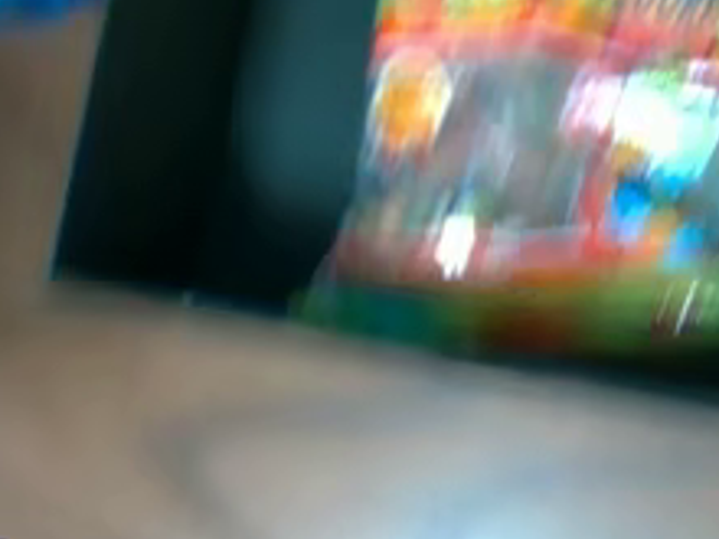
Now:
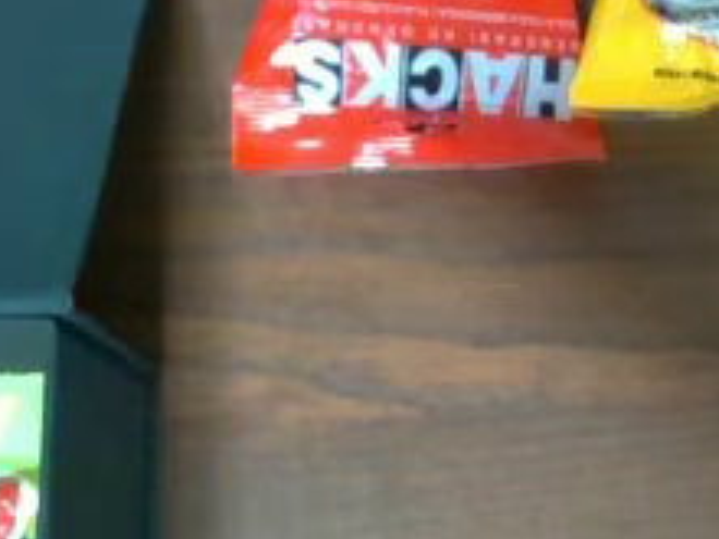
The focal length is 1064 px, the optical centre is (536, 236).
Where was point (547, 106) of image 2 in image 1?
out of view
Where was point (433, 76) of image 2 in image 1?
out of view
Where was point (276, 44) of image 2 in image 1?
out of view
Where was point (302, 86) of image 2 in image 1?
out of view
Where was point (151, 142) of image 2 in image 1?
out of view
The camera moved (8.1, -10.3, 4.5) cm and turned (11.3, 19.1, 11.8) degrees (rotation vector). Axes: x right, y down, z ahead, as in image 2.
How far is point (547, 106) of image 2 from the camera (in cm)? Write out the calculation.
Same point in image 1: out of view, so can't triangulate
Estimated depth: about 33.3 cm
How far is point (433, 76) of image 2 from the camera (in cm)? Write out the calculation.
Same point in image 1: out of view, so can't triangulate
Estimated depth: about 32.8 cm
